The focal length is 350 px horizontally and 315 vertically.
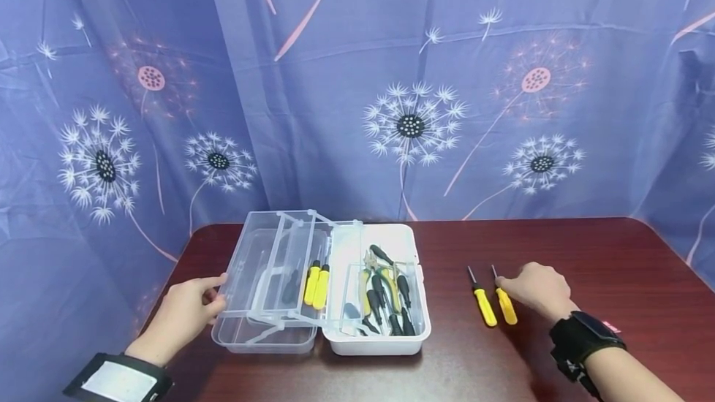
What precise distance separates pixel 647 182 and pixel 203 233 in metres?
0.916

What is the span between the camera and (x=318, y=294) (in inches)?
20.64

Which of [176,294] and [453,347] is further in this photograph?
[453,347]

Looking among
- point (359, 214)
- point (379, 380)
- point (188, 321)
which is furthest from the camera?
point (359, 214)

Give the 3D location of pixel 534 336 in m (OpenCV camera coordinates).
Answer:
(0.279, 0.237, 0.540)

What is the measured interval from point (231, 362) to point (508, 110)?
643 mm

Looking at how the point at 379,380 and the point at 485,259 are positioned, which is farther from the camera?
the point at 485,259

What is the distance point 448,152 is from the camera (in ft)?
2.160

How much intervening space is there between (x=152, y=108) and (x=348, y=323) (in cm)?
51.8

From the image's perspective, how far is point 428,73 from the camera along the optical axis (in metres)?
0.549

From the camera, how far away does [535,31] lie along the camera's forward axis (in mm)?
533

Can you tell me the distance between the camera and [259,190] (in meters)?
0.719

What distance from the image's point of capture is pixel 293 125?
1.981 feet

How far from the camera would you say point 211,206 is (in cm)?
75.0

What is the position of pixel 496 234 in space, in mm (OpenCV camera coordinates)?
(298, 80, 751)

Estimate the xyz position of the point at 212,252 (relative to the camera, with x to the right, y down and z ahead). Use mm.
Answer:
(-314, 122, 739)

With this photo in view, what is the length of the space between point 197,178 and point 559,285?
0.669 metres

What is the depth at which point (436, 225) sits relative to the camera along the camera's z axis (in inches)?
31.42

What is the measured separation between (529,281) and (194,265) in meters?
0.619

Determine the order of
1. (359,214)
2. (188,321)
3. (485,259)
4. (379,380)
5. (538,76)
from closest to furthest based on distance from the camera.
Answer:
(188,321), (379,380), (538,76), (485,259), (359,214)

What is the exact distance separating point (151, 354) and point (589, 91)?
0.736 metres

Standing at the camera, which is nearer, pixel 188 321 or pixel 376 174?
pixel 188 321

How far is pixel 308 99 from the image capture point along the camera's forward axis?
22.74 inches
